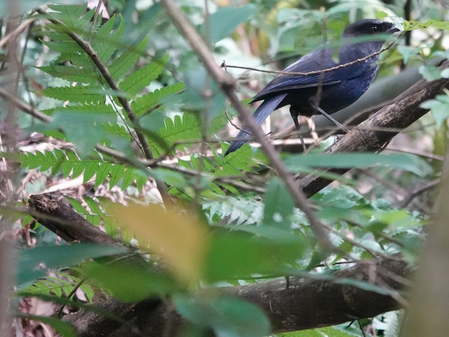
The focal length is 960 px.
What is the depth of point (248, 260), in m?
0.776
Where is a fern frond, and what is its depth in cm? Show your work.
Pixel: (82, 167)
Edges: (19, 156), (147, 179)
Apparent span = √((147 − 19)² + (179 − 156)²) = 130 px
Physical span ≈ 15.8 cm
Depth = focal length × physical span ÷ apparent span = 960 × 15.8 ÷ 130 = 116.7 cm
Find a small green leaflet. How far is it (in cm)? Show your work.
Pixel: (358, 162)
Edges: (285, 160), (429, 164)
Apparent span = √((429 − 285)² + (164 − 160)²) = 144 px
Physical span ≈ 12.8 cm
Depth = focal length × physical span ÷ apparent span = 960 × 12.8 ÷ 144 = 85.3 cm
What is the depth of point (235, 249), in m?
0.778
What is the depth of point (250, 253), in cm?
77.6
